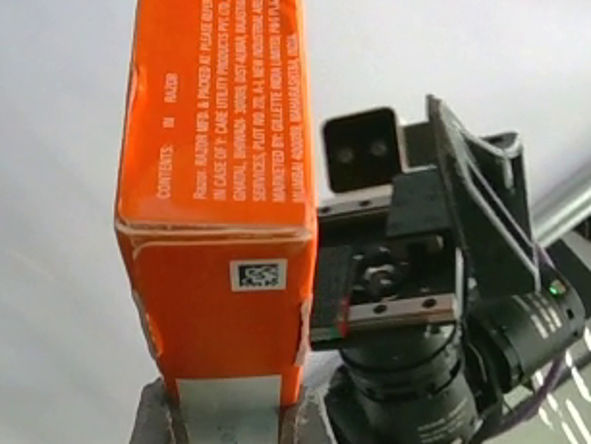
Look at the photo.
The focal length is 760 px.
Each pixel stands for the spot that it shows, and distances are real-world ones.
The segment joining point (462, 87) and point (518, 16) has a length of 7.6 centimeters.
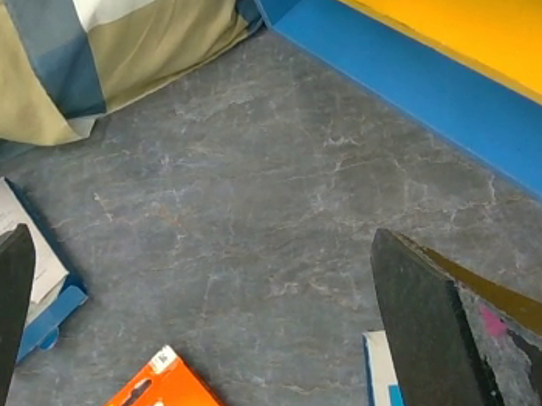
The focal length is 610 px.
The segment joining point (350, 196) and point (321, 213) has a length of 3.1 centimeters.
